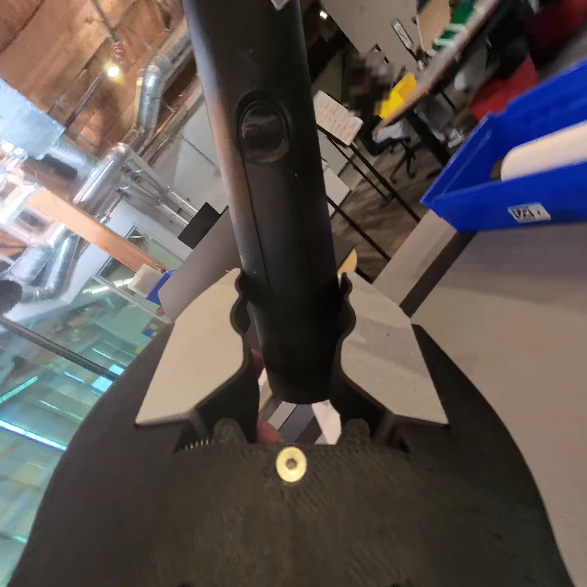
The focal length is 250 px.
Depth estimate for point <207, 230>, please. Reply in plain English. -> In this image, the depth of point <207, 230> is roughly 169.7 centimetres.
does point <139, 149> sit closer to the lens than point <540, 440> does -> no
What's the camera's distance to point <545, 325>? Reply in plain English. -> The depth of point <545, 325> is 27.1 centimetres.
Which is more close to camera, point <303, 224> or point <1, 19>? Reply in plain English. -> Between point <303, 224> and point <1, 19>, the one that comes first in depth is point <303, 224>.
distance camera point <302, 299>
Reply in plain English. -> Along the camera's viewing axis, point <302, 299> is 11.0 centimetres out.
